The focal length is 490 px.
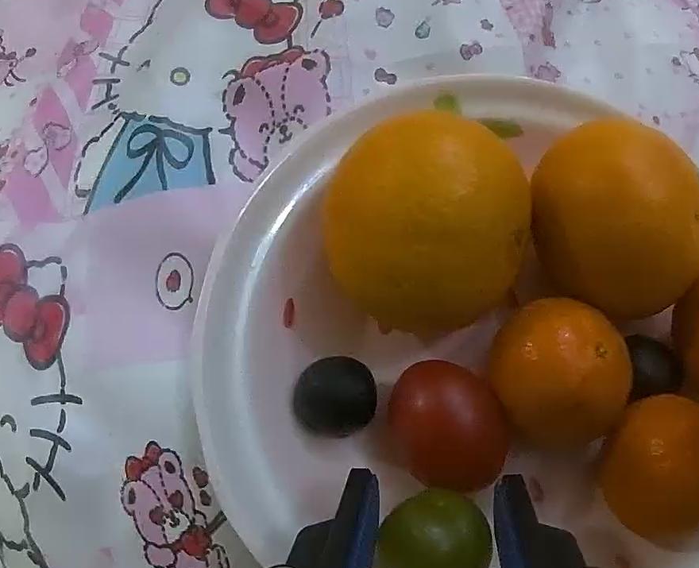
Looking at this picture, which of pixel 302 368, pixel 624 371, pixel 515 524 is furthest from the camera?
pixel 302 368

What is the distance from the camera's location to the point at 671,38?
17.9cm

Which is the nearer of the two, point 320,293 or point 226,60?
point 320,293

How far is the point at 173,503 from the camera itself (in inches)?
5.24

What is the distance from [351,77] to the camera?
0.177m

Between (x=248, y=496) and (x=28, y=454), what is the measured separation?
0.078 metres

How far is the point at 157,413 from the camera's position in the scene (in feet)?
0.466

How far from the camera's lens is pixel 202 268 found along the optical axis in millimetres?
159

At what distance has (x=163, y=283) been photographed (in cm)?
15.7

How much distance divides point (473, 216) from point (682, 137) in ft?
0.406

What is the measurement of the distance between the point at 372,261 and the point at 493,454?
60 mm

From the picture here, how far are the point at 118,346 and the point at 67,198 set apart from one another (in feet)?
0.215

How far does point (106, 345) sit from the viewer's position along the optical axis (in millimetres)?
148

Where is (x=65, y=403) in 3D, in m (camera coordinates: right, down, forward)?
(-0.095, 0.034, 0.138)

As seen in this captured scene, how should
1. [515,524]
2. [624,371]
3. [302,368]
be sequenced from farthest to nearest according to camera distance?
[302,368] → [624,371] → [515,524]

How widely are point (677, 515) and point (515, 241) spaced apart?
8.9 centimetres

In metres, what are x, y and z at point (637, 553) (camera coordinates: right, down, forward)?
(0.088, 0.082, 0.115)

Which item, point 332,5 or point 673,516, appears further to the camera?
point 332,5

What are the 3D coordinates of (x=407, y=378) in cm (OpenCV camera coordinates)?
(1.6, 2.5, 12.9)

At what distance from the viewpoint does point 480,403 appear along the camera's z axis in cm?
12.1

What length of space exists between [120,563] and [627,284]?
6.79 inches

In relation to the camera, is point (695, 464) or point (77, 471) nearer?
point (695, 464)

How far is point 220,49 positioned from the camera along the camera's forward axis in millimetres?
188
